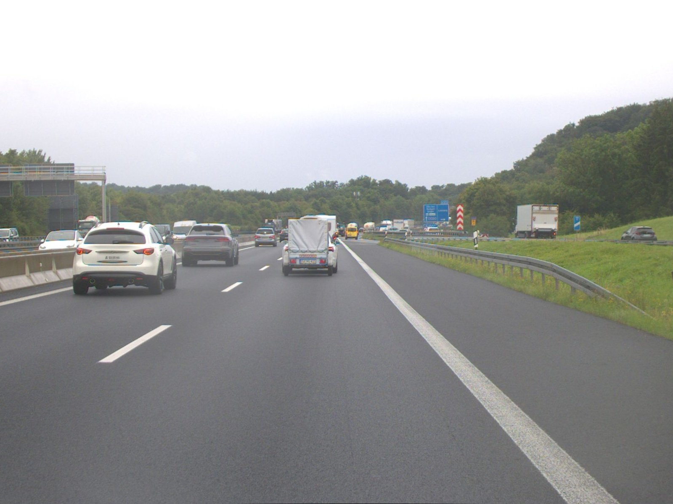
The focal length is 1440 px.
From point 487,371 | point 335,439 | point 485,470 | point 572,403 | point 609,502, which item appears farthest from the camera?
point 487,371

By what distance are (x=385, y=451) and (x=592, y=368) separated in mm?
6298

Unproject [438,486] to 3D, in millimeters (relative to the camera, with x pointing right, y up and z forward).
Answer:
(598, -1371, 8488)

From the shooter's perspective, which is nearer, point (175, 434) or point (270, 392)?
point (175, 434)

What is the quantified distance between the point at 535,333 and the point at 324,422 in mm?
10108

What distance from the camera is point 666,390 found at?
13649 mm

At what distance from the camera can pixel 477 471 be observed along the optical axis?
905 centimetres

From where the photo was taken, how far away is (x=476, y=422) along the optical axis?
11.4m

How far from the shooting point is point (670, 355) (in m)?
17.2

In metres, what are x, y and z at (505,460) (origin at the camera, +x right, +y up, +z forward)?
(1.12, -1.37, 9.51)

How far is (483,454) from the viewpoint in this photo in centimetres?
954

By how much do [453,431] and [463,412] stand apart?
3.85 ft

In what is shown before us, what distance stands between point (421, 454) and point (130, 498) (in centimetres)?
235

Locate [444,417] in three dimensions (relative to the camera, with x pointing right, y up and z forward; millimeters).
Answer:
(868, -1318, 11542)

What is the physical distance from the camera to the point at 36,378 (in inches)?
564

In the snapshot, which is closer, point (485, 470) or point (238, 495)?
point (238, 495)

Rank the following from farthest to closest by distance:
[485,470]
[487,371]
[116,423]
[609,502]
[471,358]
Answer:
1. [471,358]
2. [487,371]
3. [116,423]
4. [485,470]
5. [609,502]

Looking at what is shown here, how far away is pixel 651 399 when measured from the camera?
42.9ft

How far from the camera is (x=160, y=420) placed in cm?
1125

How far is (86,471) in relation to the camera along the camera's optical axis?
9.00 meters

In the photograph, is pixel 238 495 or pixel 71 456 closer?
pixel 238 495

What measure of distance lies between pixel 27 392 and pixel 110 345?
16.3ft

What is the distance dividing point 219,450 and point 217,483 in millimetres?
1051
